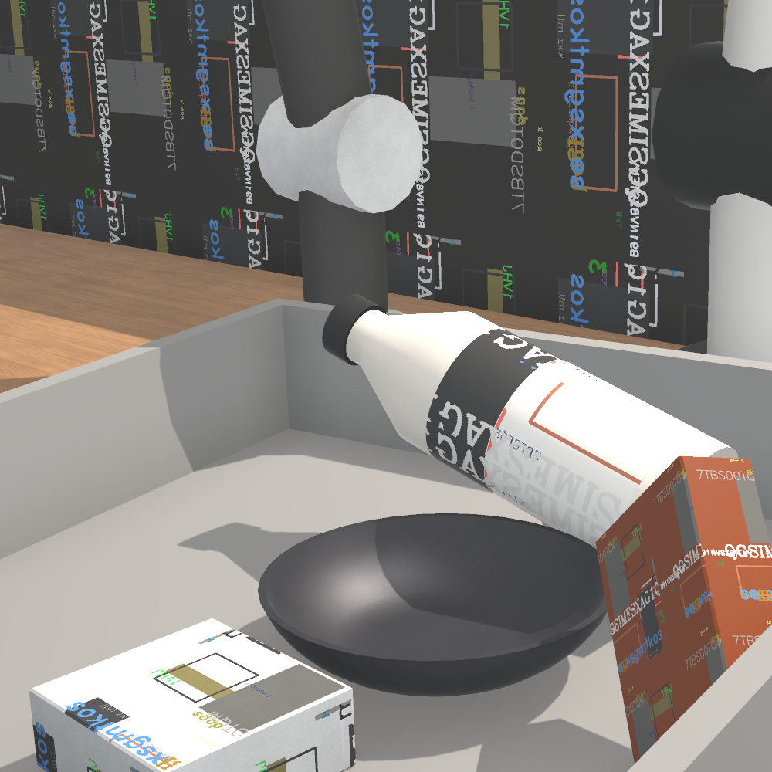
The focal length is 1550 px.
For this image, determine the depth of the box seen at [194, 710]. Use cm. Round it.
50 centimetres
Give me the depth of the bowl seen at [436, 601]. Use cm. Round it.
63 centimetres
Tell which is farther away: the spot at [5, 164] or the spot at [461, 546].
the spot at [5, 164]
